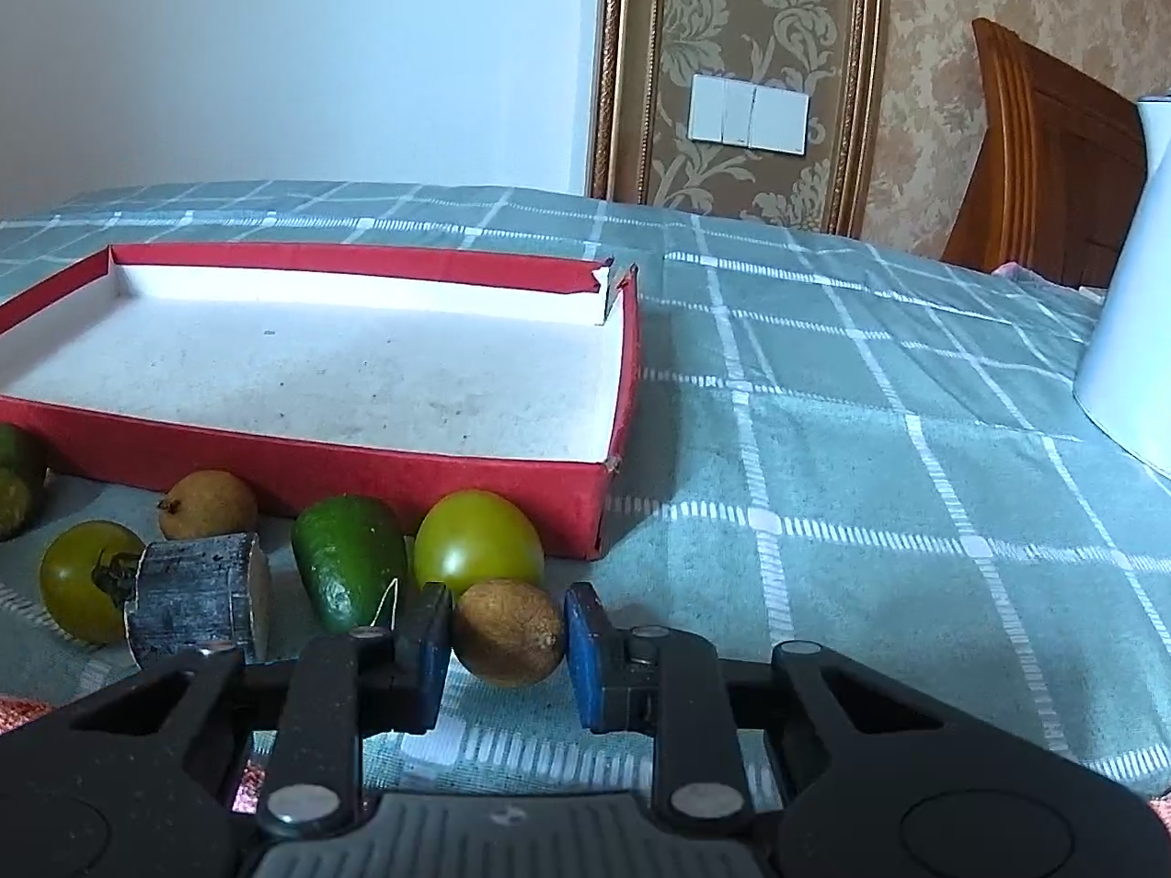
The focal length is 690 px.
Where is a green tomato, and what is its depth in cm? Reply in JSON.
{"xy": [475, 535], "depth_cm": 17.1}
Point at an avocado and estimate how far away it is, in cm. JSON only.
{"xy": [347, 539], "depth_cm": 16.8}
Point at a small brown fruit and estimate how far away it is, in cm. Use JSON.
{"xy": [209, 502], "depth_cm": 18.4}
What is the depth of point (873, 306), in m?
0.429
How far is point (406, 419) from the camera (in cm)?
26.9
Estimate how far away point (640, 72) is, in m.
0.755
